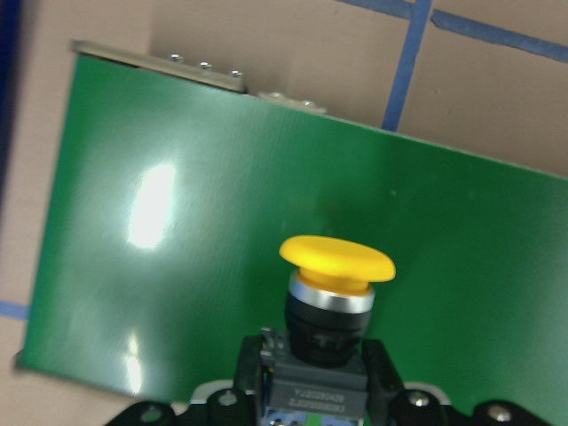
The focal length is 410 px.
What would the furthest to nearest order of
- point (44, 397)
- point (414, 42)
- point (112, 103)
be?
point (44, 397) → point (414, 42) → point (112, 103)

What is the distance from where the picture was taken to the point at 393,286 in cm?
20.2

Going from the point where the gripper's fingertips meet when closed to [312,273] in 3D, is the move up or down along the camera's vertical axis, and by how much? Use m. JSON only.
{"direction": "up", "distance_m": 0.037}

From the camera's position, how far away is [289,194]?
194mm

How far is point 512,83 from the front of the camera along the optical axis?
0.832 ft

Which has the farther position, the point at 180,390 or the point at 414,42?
the point at 414,42

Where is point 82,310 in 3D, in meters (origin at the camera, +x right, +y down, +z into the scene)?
(-0.098, 0.046, 0.198)

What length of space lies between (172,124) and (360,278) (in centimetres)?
11.0

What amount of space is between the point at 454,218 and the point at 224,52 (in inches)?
6.38

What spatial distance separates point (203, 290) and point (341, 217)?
0.246ft

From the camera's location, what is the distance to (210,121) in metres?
0.188

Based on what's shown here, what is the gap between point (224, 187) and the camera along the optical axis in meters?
0.193

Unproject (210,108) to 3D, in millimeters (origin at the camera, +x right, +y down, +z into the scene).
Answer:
(-34, -48, 187)

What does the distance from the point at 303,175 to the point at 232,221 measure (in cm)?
4.0

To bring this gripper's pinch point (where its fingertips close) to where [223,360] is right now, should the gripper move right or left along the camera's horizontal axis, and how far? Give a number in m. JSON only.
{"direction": "left", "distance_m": 0.044}

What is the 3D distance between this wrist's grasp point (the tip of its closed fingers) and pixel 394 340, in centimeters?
6.1

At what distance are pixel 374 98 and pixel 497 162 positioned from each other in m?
0.088

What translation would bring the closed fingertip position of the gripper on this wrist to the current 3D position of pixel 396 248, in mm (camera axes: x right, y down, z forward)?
(41, -41, 39)

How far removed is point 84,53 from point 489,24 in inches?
8.92

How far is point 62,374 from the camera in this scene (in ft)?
0.658

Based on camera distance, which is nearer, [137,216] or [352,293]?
[352,293]

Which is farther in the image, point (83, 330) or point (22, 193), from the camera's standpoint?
point (22, 193)

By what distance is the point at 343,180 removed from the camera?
194mm

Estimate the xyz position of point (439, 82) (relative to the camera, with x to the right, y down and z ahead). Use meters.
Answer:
(0.094, -0.081, 0.253)

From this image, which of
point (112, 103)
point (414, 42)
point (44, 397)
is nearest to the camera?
point (112, 103)

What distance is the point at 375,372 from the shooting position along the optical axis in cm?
13.1

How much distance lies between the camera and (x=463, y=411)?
0.686ft
